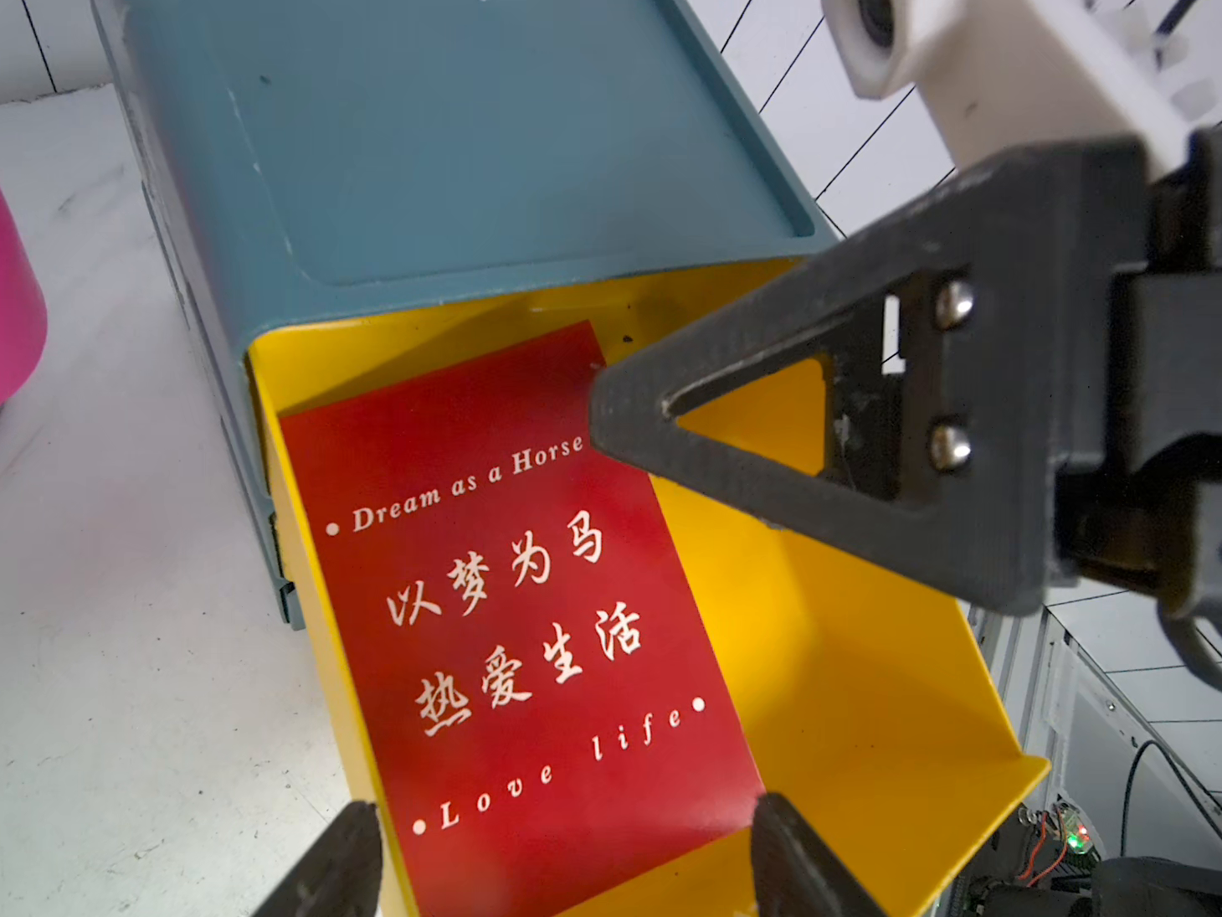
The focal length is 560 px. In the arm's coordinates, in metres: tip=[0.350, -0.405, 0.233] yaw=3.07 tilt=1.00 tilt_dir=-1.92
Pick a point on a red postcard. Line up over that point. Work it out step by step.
Red postcard: pixel (524, 620)
Where the gripper would land: (464, 811)
Offset right in the image ~ 0.011 m
Offset up in the image ~ 0.043 m
Image right, in the arm's axes = (cos(yaw), sin(yaw)) = (cos(3.07), sin(3.07)) = (-0.997, 0.072)
Image up, in the arm's axes = (-sin(yaw), cos(yaw)) = (-0.072, -0.997)
Move = offset right * image right + offset up * image up = 0.011 * (-0.997, 0.072) + 0.043 * (-0.072, -0.997) = (-0.014, -0.042) m
New position = tip + move = (0.350, -0.405) + (-0.014, -0.042) = (0.336, -0.447) m
Distance to move = sqrt((-0.014)**2 + (-0.042)**2) = 0.044 m
Already lined up (within 0.02 m)? 0.044 >= 0.02, so no
